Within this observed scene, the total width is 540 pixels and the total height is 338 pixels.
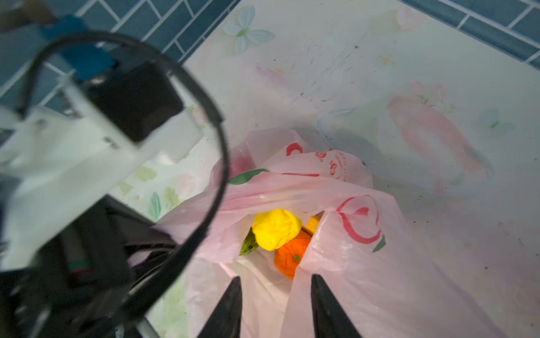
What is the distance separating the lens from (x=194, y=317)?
301mm

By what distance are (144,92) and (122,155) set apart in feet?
0.094

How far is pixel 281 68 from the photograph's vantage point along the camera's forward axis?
378 mm

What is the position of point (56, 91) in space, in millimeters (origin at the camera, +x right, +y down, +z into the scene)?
(-371, -135, 323)

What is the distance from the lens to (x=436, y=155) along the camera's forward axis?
1.010 feet

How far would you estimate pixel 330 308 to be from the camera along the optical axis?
0.072 metres

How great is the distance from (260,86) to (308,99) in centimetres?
9.9

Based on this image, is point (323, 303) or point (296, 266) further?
point (296, 266)

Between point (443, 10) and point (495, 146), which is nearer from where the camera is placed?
point (495, 146)

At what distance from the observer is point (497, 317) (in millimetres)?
256

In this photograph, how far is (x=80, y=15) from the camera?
29.3cm

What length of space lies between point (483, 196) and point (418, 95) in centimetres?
17.9

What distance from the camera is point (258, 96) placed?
37.1 cm

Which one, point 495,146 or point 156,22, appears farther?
point 156,22

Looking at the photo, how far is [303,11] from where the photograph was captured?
15.75 inches

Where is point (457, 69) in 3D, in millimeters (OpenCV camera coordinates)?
(321, -177, 334)

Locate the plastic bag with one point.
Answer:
(380, 286)

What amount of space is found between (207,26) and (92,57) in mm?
488
